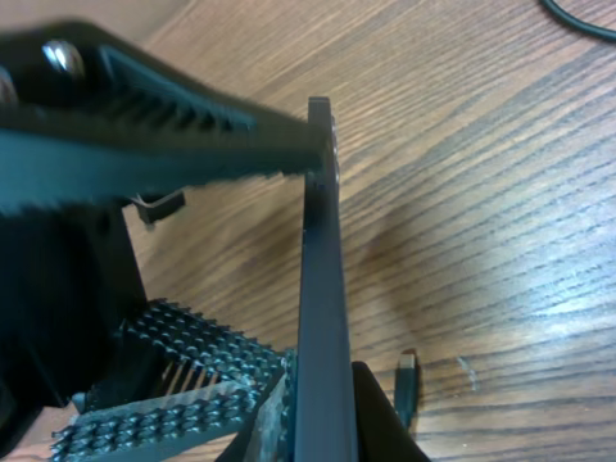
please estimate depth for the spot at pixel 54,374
Around 13.4cm
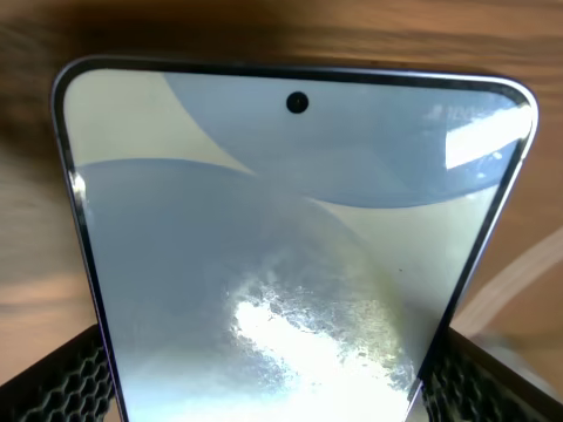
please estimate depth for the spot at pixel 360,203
Around 7.3cm
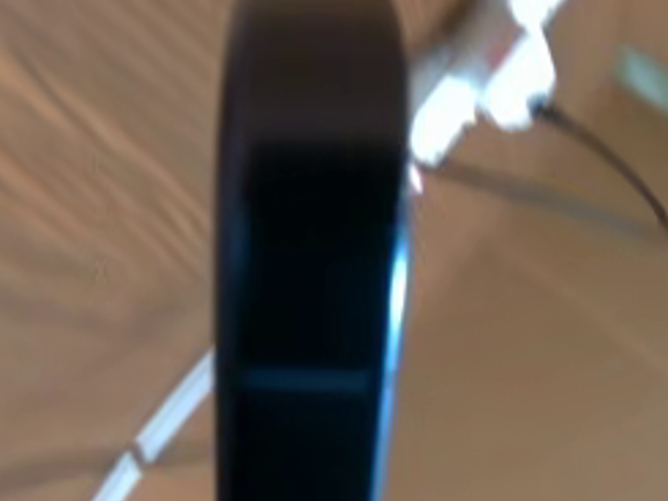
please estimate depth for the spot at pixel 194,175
Around 40.5cm
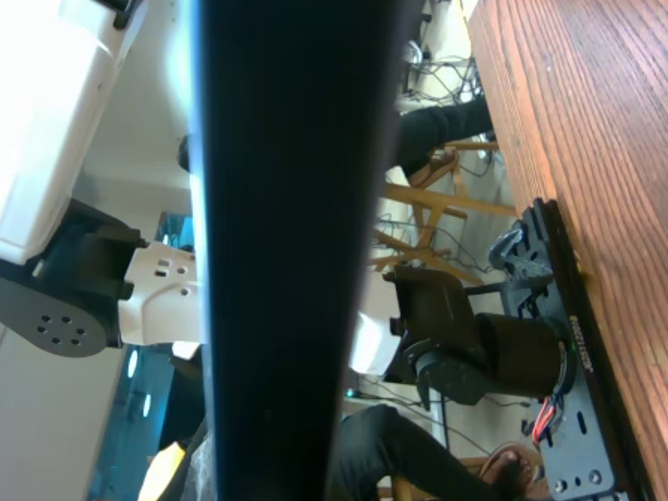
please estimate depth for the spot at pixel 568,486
Around 36.8cm
